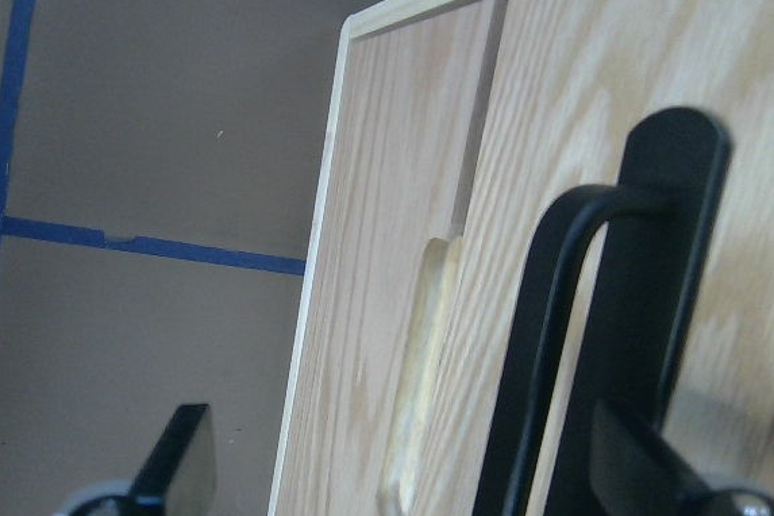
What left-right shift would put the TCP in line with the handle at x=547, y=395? right 0.033 m
